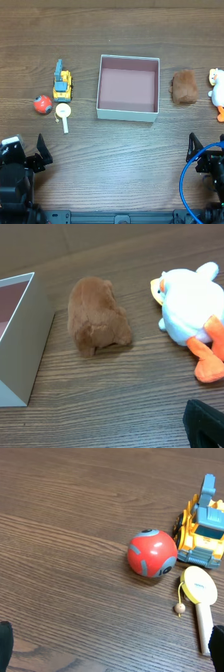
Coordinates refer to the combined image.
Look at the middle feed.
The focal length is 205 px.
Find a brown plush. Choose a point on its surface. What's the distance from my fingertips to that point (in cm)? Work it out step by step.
Where the fingertips would meet: at (83, 411), depth ≈ 9.5 cm
Brown plush: at (95, 317), depth ≈ 25.7 cm
Forward = object depth - fingertip depth = 25.7 - 9.5 = 16.2 cm
Right of the fingertips ≈ 1.5 cm
Down from the fingertips ≈ -5.9 cm
Distance = √(forward² + right² + down²) = √(16.2² + 1.5² + (-5.9)²) = 17.3 cm
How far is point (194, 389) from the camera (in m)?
0.23
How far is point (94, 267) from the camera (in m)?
0.49
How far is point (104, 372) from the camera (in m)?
0.28
